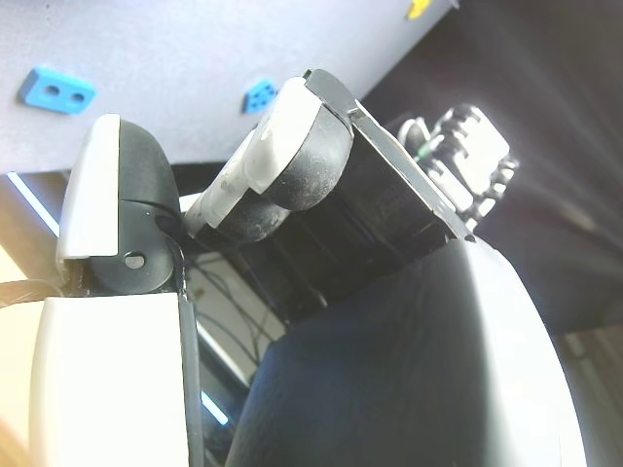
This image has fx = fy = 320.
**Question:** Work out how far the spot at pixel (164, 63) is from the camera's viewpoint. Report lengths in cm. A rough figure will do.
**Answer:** About 30 centimeters.

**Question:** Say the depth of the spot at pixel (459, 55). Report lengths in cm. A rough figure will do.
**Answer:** About 80 centimeters.

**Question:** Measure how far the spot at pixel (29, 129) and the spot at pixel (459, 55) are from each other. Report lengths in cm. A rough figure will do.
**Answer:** About 88 centimeters.

